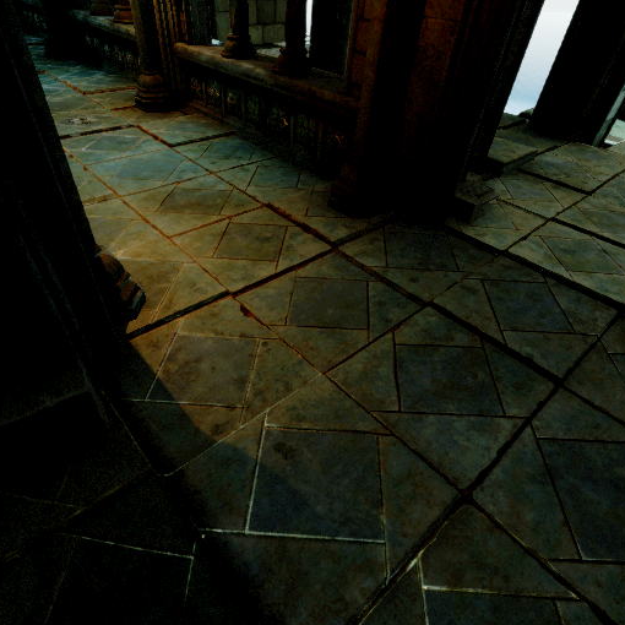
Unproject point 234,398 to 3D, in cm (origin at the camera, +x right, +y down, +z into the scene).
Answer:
(-41, 46, 202)

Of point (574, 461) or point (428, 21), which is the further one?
point (428, 21)

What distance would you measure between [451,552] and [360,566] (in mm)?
388

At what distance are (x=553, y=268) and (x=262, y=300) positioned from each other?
2242 millimetres

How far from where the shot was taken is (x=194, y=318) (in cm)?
246

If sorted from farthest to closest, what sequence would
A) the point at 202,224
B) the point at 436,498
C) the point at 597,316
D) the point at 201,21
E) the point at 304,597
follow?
the point at 201,21 > the point at 202,224 > the point at 597,316 > the point at 436,498 > the point at 304,597

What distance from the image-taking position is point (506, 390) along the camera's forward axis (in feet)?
7.25

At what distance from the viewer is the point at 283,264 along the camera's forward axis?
299cm

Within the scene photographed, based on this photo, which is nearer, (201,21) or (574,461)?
(574,461)

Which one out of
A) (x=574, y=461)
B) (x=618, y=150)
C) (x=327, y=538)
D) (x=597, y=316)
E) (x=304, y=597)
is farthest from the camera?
(x=618, y=150)

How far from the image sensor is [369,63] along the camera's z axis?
300 cm

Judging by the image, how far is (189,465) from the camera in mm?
1677

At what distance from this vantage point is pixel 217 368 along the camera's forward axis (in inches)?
85.2

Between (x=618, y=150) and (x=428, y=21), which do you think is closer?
(x=428, y=21)

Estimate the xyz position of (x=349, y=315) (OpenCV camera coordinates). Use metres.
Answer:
(0.25, 0.03, 2.64)

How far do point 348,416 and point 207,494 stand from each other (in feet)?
2.47

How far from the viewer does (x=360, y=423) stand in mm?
1916

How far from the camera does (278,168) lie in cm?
440

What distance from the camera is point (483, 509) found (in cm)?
168

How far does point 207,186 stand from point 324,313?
6.93 ft

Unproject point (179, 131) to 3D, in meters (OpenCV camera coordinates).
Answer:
(-1.68, -2.25, 4.99)

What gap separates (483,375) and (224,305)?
5.39 ft

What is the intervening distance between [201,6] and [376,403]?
5.47m
